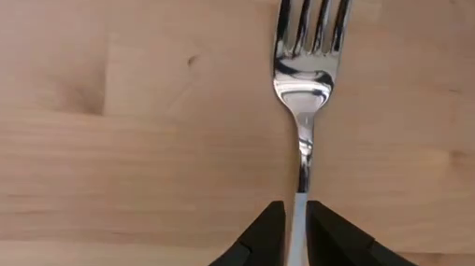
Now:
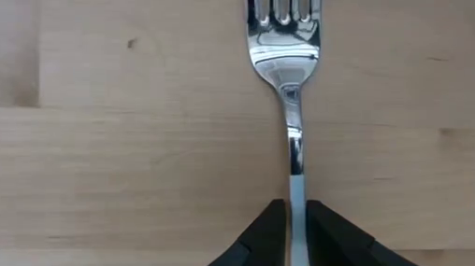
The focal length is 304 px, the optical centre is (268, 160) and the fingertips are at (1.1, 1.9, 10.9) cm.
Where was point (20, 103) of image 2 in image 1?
[86, 110]
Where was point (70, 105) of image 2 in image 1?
[130, 113]
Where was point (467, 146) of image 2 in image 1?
[470, 166]
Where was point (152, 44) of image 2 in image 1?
[209, 62]
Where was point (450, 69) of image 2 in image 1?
[458, 101]
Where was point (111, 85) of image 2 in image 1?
[168, 97]
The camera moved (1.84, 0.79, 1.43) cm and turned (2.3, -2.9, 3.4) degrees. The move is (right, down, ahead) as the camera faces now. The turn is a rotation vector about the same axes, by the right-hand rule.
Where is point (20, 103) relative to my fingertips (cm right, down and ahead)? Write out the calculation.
Match in image 1: (86, 110)
Lens distortion: small
With the camera's turn undone = (86, 110) rotated by (-2.3, 2.9, -3.4) degrees = (105, 134)
Parallax in x = 105 - 20 = 85 px
Pixels from centre = 105 - 268 = -163 px
Depth = (focal length * move right - pixels from centre * move ahead) / parallax = (304 * 1.84 - (-163) * 1.43) / 85 = (559.36 - (-233.09)) / 85 = 792.45 / 85 = 9.3 cm
Right of the camera = (x - centre x) * depth / focal length = (20 - 268) * 9.3 / 304 = -7.6 cm
Down from the camera = (y - centre y) * depth / focal length = (103 - 160) * 9.3 / 304 = -1.7 cm
Offset = (right, down, depth) - fingertips = (-7.6, -1.7, 9.3) - (1.1, 1.9, 10.9) = (-8.7, -3.6, -1.6) cm
Between the fingers? no
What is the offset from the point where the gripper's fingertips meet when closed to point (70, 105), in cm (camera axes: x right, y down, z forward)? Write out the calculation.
Match in image 1: (130, 113)
Lens distortion: small
With the camera's turn undone = (130, 113) rotated by (-2.3, 2.9, -3.4) degrees = (147, 134)
Parallax in x = 147 - 70 = 77 px
Pixels from centre = 147 - 268 = -121 px
Depth = (focal length * move right - pixels from centre * move ahead) / parallax = (304 * 1.84 - (-121) * 1.43) / 77 = (559.36 - (-173.03)) / 77 = 732.39 / 77 = 9.5 cm
Right of the camera = (x - centre x) * depth / focal length = (70 - 268) * 9.5 / 304 = -6.2 cm
Down from the camera = (y - centre y) * depth / focal length = (105 - 160) * 9.5 / 304 = -1.7 cm
Offset = (right, down, depth) - fingertips = (-6.2, -1.7, 9.5) - (1.1, 1.9, 10.9) = (-7.3, -3.6, -1.4) cm
Between the fingers? no
